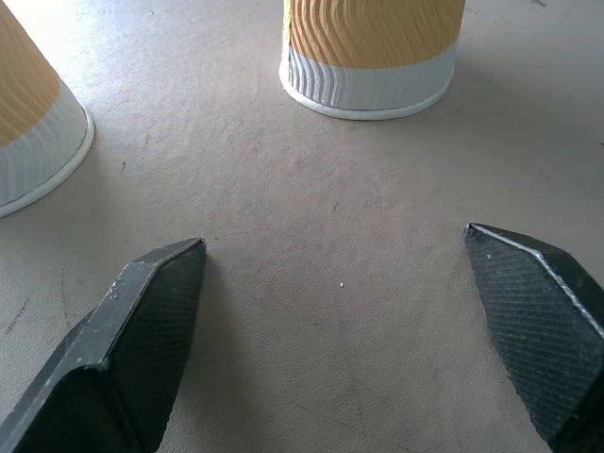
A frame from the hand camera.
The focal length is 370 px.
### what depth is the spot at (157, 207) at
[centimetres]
About 11.6 cm.

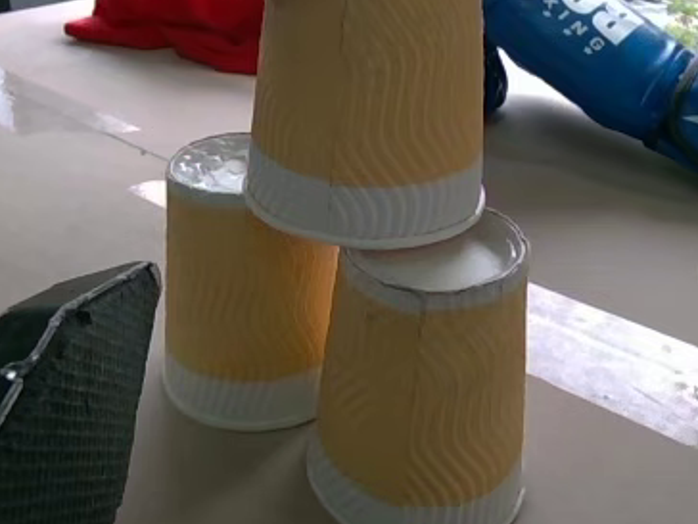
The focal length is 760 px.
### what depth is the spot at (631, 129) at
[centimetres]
About 42.5 cm.

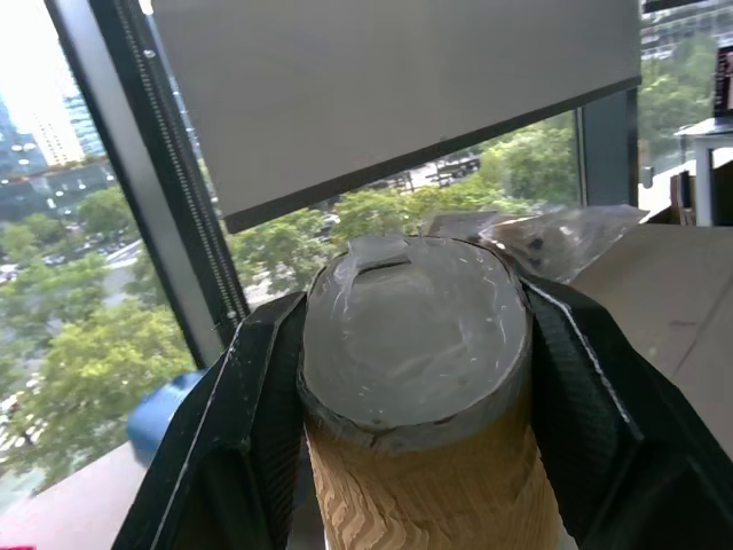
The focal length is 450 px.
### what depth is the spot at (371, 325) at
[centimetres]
About 8.3 cm.

